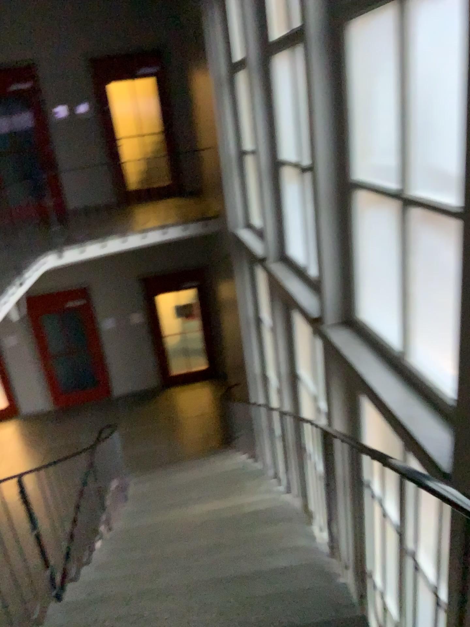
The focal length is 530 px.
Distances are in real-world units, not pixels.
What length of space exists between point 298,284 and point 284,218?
1048 mm

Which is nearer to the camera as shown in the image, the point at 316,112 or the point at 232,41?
the point at 316,112

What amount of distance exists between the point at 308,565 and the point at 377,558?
31.1 inches

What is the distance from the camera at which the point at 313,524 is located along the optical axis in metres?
3.37

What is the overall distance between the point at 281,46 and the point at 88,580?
12.0 ft

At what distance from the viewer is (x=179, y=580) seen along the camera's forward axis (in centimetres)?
306

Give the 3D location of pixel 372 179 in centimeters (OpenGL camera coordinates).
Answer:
(78, 72, -297)

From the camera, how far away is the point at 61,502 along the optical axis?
3.10 metres

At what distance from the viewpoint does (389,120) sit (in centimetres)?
275

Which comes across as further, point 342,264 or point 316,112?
point 342,264

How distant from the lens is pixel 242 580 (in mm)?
2920

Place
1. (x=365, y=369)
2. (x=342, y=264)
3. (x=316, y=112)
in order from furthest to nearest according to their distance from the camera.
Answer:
(x=342, y=264), (x=316, y=112), (x=365, y=369)

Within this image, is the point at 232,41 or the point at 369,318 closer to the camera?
the point at 369,318

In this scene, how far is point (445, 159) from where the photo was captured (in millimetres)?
1963

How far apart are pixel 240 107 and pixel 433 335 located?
10.2ft

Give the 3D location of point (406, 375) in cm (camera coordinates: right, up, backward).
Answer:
(88, -35, -269)

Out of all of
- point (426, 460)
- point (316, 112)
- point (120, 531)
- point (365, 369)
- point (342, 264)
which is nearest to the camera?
point (426, 460)

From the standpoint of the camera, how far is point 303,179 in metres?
4.39

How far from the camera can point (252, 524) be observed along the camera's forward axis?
3963mm

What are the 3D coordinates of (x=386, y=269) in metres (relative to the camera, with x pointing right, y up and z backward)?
(0.76, 0.18, -2.61)

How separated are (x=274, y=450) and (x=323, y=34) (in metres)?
3.49

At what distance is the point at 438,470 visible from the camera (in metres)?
2.09

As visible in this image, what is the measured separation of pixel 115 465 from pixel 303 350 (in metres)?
2.18
